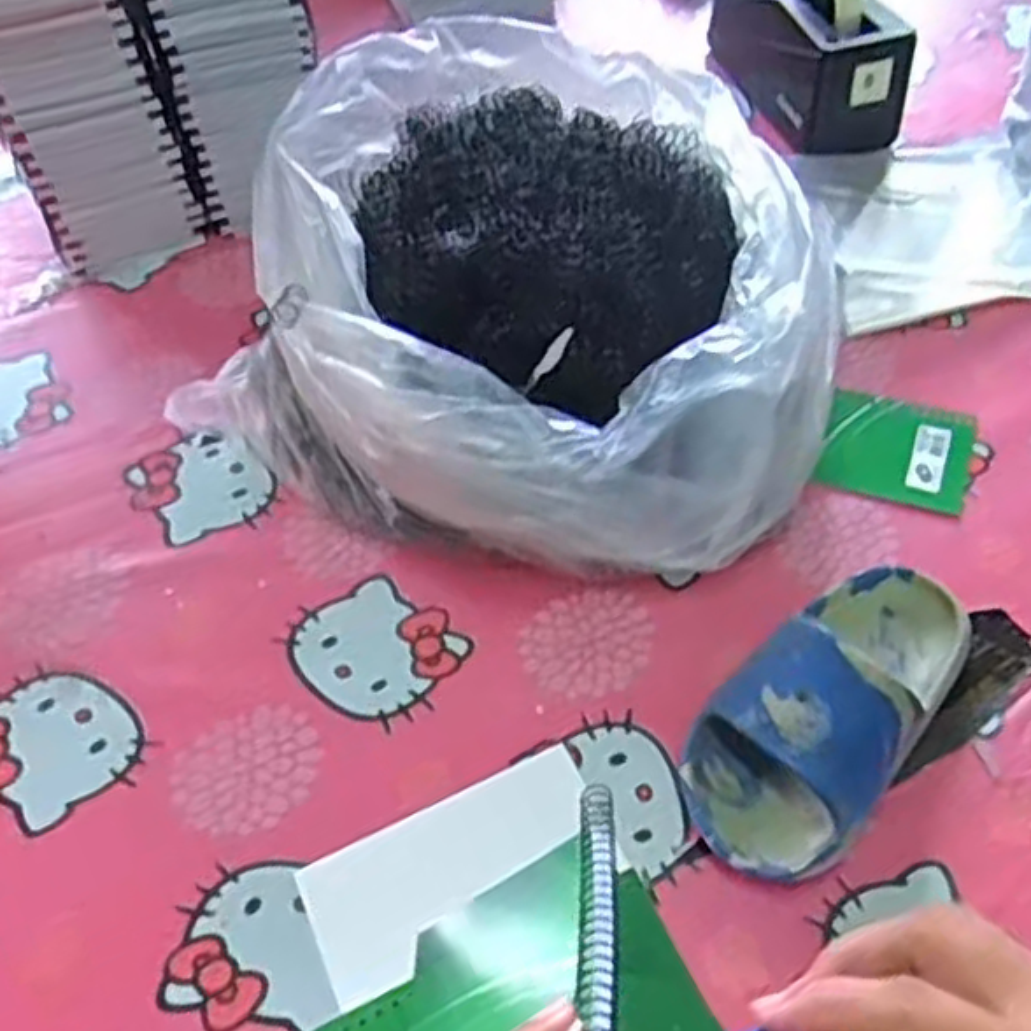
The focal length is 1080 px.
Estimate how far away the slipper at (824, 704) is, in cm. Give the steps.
Opposite edges: (914, 570), (726, 864)
Physical span across the view ≈ 15.8 cm
Span in pixels = sqrt((914 - 726)^2 + (864 - 570)^2) = 349 px
Depth = focal length * physical span / span in pixels = 1080 * 15.8 / 349 = 48.9 cm
